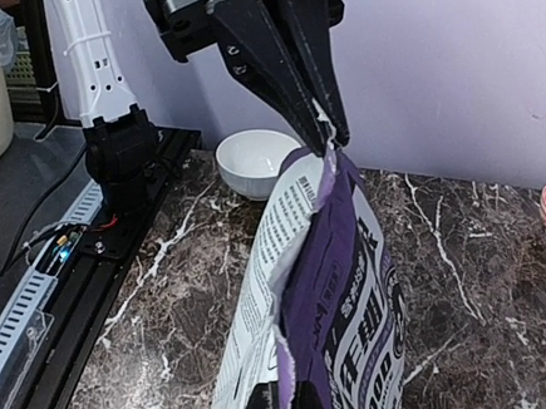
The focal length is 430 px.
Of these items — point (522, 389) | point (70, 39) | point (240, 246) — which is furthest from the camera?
point (240, 246)

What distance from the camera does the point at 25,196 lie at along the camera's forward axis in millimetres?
583

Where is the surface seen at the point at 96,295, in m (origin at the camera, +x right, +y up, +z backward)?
(-0.204, -0.106, -0.463)

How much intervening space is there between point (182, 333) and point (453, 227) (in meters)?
0.39

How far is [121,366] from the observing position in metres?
0.40

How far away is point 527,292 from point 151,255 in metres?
0.48

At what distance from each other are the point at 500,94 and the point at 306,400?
0.68 meters

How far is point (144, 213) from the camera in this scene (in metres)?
0.56

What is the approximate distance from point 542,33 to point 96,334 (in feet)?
2.41

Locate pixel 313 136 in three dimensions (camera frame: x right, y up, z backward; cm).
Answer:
(1.7, 2.8, -17.6)

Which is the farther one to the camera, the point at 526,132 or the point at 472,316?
the point at 526,132

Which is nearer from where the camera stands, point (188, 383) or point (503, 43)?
point (188, 383)

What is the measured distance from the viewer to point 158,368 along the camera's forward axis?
0.40 metres

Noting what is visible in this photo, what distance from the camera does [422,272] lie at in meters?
0.51

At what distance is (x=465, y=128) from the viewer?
2.174ft

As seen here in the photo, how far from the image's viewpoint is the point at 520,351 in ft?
1.36

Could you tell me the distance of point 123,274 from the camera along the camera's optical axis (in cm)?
49.2

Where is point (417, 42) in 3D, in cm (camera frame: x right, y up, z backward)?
(21.7, 24.3, -58.9)

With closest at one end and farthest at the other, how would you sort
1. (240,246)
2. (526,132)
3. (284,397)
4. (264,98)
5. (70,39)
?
1. (284,397)
2. (264,98)
3. (70,39)
4. (240,246)
5. (526,132)

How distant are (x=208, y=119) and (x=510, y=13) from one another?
52.8 centimetres

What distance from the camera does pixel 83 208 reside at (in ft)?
1.88

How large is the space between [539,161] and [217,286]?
60.1cm

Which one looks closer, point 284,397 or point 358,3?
point 284,397
